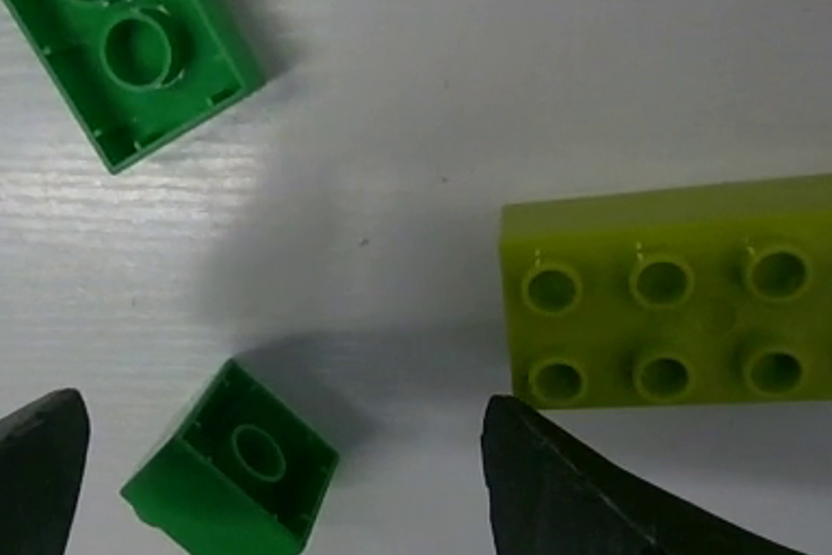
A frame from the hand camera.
Input: After a 90-degree clockwise rotation of the image, is the bright green lego near 798,287 positioned above or below the sorted green brick near 235,486?
Output: below
Input: Which of the bright green lego near 798,287 or the sorted green brick near 235,486 would come nearer the other if slid leftward in the camera's view?
Output: the bright green lego
